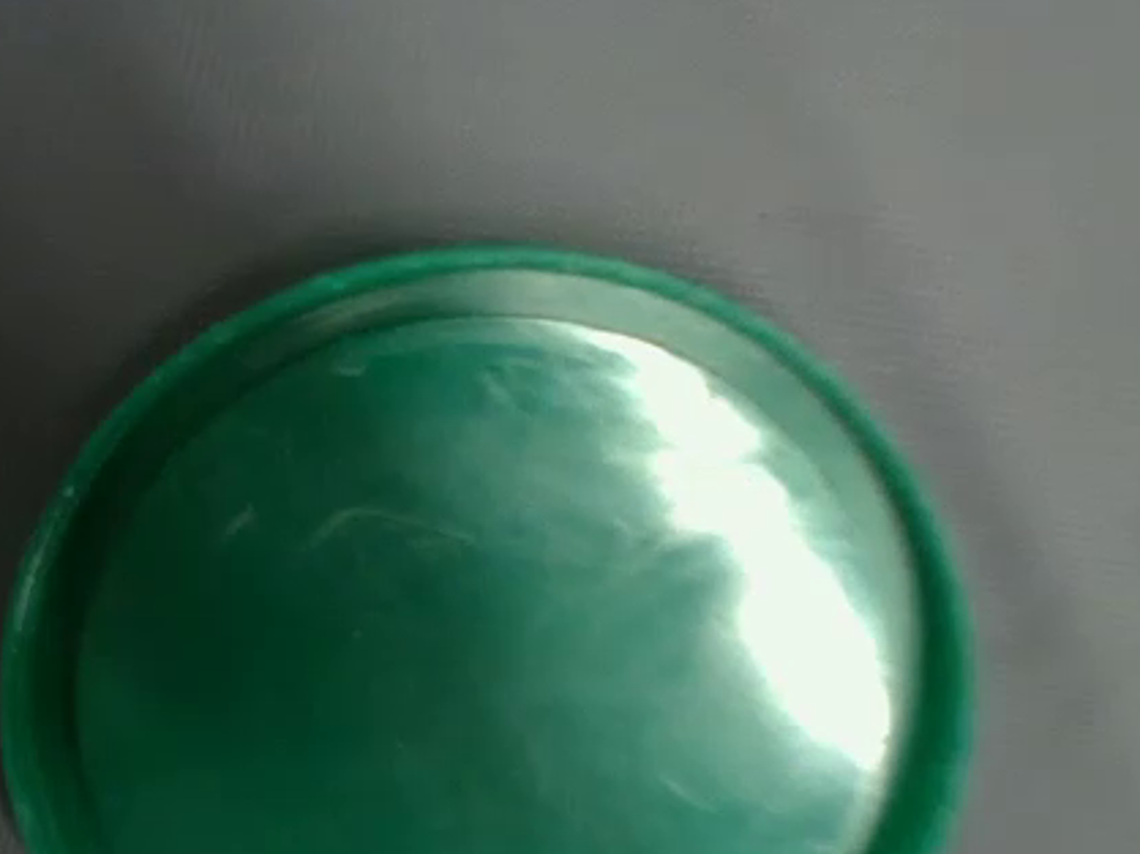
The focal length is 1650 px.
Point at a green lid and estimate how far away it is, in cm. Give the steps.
Position in the image: (497, 585)
Endpoints: (3, 659), (962, 606)
Apparent size = √((962 - 3)² + (659 - 606)²) = 960 px
True size ≈ 8.5 cm
Distance from the camera = focal length · true size / apparent size = 1650 · 8.5 / 960 = 14.6 cm
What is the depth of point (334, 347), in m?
0.138
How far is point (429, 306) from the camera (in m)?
0.136
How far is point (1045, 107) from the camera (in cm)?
13.4
